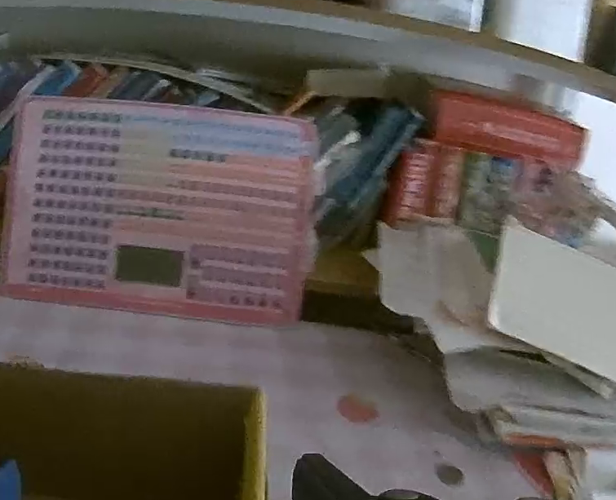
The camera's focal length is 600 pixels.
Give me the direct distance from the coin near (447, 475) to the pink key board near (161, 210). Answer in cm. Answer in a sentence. A straight line from the coin near (447, 475) to the pink key board near (161, 210) would be 37.5 cm long.
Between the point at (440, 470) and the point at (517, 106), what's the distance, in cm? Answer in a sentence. The segment joining the point at (440, 470) and the point at (517, 106) has a length of 46.0 cm.
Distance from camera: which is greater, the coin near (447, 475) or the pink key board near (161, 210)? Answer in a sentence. Measured from the camera, the farther of the coin near (447, 475) and the pink key board near (161, 210) is the pink key board.
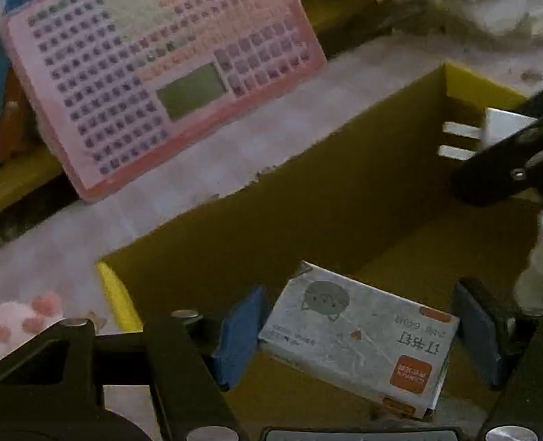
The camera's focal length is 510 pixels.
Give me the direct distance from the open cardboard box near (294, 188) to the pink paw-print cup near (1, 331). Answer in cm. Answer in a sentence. A straight line from the open cardboard box near (294, 188) to the pink paw-print cup near (1, 331) would be 22.2 cm long.
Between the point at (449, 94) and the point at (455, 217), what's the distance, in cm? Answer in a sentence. The segment joining the point at (449, 94) and the point at (455, 217) has a length of 9.7 cm.
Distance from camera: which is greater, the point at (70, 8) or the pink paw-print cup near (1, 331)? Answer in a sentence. Measured from the camera, the farther of the point at (70, 8) and the pink paw-print cup near (1, 331) is the point at (70, 8).
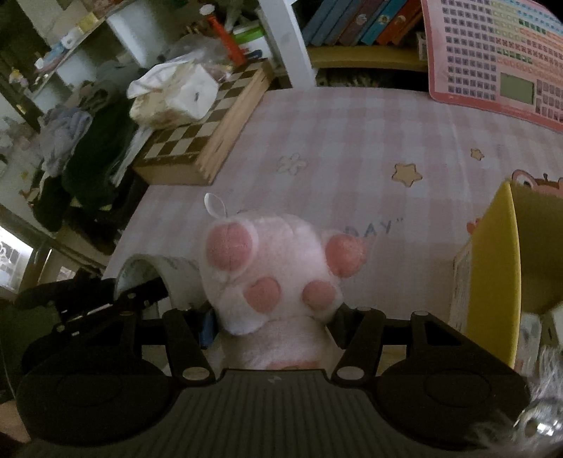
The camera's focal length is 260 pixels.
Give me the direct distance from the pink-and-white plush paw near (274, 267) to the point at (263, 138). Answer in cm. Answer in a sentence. A straight line from the pink-and-white plush paw near (274, 267) to the point at (263, 138) would be 30.8 cm long.
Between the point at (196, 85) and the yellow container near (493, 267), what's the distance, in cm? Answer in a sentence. The segment joining the point at (196, 85) and the yellow container near (493, 267) has a length of 40.9 cm.
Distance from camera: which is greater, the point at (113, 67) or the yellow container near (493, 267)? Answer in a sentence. Measured from the camera, the farther of the point at (113, 67) and the yellow container near (493, 267) is the point at (113, 67).
